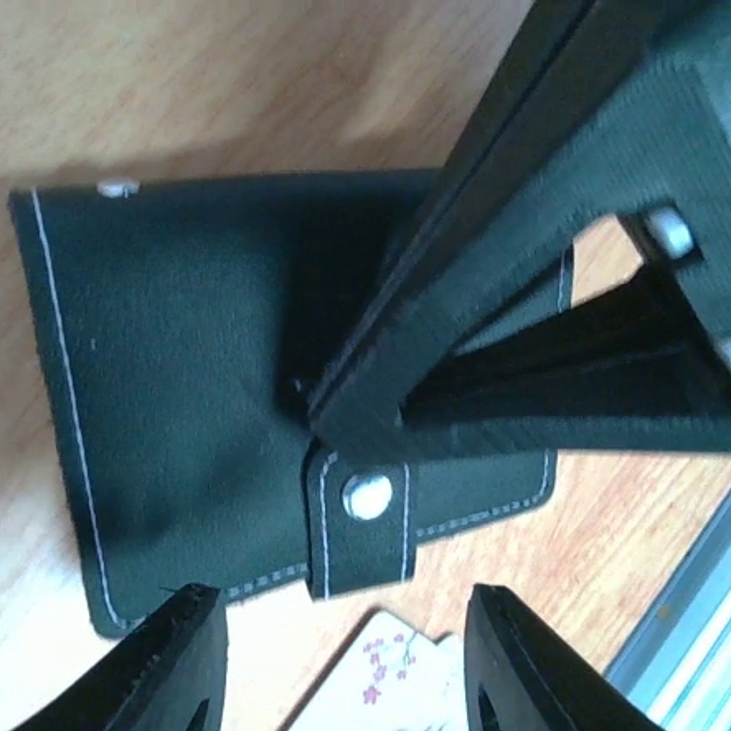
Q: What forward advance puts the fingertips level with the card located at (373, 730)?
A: I'd say 41 millimeters.
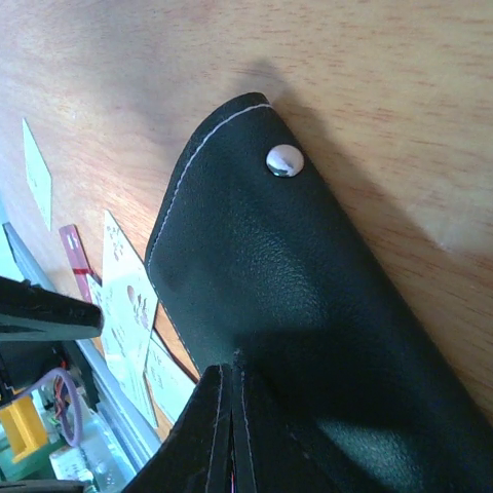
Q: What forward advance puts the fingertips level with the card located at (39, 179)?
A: I'd say 227 millimeters.
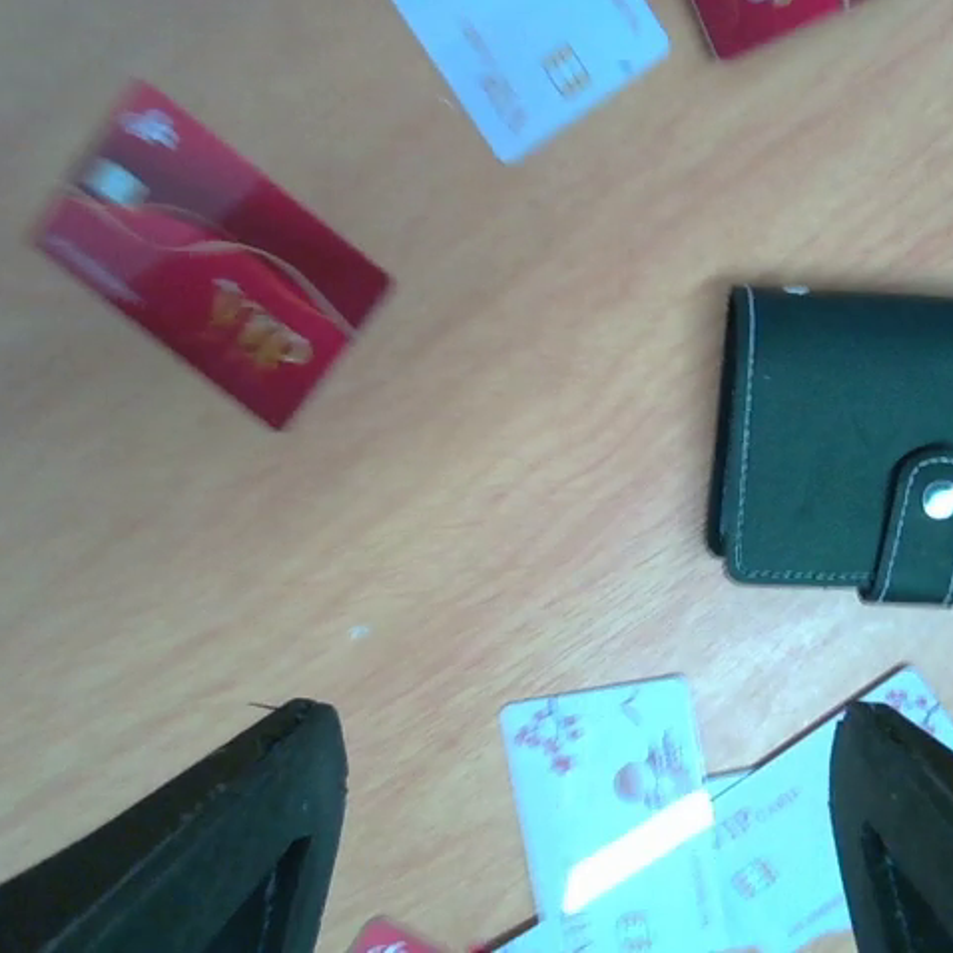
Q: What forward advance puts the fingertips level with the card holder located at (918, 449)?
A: I'd say 111 millimeters.
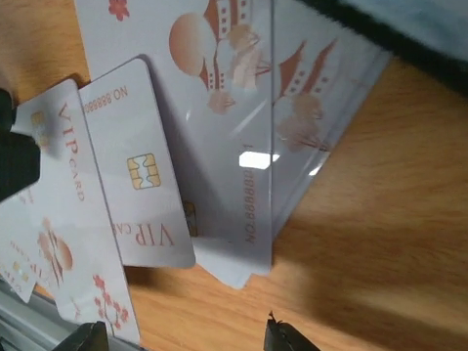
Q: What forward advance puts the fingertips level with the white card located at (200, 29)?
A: I'd say 18 millimeters.
